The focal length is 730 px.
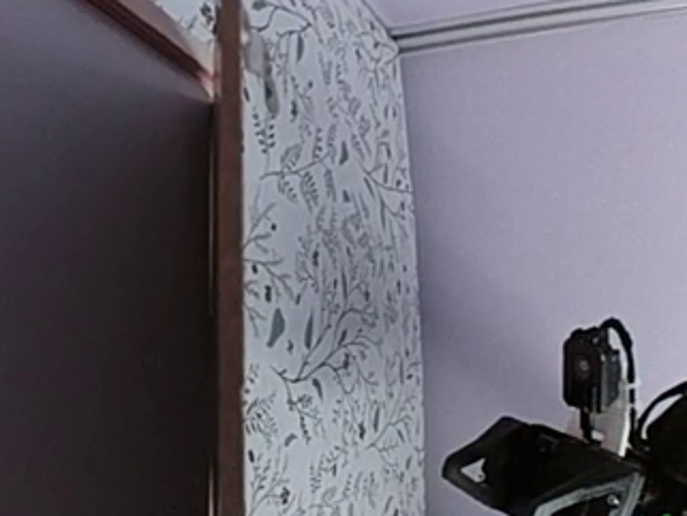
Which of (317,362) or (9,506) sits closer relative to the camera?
(9,506)

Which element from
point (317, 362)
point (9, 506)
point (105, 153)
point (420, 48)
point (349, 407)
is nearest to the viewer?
point (9, 506)

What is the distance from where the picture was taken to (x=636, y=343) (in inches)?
34.26

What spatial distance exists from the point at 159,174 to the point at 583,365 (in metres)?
0.300

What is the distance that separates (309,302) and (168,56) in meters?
0.232

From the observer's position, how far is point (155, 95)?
1.180ft

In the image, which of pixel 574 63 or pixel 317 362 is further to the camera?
pixel 574 63

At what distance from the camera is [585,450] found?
457 millimetres

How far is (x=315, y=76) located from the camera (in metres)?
0.599

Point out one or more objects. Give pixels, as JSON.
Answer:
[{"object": "board", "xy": [230, 131]}]

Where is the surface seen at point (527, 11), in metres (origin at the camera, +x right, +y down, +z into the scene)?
(0.252, -0.320, 0.916)

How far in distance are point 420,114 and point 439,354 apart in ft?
1.048

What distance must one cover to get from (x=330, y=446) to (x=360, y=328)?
0.130 metres

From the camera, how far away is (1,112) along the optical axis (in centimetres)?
25.0

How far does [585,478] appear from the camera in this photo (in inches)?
16.94

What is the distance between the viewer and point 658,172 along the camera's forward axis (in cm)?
87.8

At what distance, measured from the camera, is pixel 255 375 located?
443mm

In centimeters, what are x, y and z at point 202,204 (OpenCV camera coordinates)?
(-7.8, -3.0, 39.8)
